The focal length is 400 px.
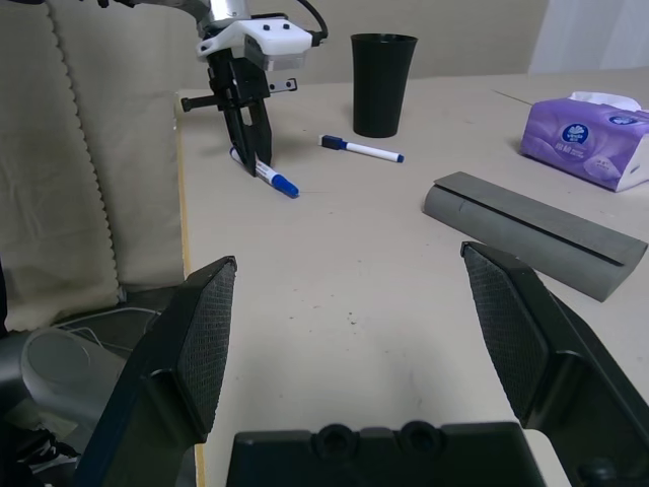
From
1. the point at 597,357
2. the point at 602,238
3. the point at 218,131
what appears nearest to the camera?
the point at 597,357

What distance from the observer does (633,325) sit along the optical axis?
0.25m

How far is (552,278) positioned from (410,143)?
279mm

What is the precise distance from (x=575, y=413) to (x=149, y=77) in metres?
1.17

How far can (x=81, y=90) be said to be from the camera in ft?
3.30

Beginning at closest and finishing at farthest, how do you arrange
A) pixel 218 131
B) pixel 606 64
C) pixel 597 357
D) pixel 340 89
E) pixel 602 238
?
pixel 597 357, pixel 602 238, pixel 218 131, pixel 340 89, pixel 606 64

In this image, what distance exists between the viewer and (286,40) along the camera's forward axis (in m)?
0.32

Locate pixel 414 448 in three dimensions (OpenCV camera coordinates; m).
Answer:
(0.015, 0.032, 0.061)

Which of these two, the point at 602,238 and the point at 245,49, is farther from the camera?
the point at 245,49

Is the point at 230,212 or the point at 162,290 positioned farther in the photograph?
the point at 162,290

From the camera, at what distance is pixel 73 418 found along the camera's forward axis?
0.41 metres

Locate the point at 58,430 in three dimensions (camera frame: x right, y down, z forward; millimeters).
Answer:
(-273, 197, 413)

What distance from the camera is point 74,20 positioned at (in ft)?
3.03

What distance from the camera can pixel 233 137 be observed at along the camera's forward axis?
0.41 m

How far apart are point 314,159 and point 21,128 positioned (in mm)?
904

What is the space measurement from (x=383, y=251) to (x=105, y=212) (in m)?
1.11

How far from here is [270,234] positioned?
1.089 ft

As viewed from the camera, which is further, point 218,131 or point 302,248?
point 218,131

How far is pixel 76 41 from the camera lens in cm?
94.6

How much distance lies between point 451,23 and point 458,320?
3.848ft

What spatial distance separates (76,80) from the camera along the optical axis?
990mm

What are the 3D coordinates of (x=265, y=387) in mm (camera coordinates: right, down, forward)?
(-28, 76, 210)

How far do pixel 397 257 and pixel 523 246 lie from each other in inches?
3.69
